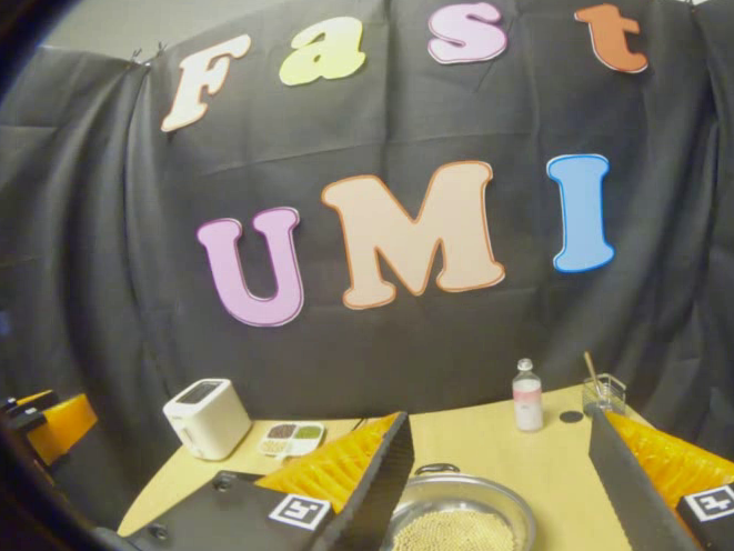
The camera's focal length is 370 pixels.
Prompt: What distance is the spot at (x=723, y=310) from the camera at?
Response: 567 millimeters

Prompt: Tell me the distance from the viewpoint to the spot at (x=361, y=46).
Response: 729 millimeters

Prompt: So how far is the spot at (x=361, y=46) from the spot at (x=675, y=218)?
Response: 980 millimeters

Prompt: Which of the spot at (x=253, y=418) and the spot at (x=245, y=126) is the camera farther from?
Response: the spot at (x=253, y=418)

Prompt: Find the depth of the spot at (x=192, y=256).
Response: 808 millimeters

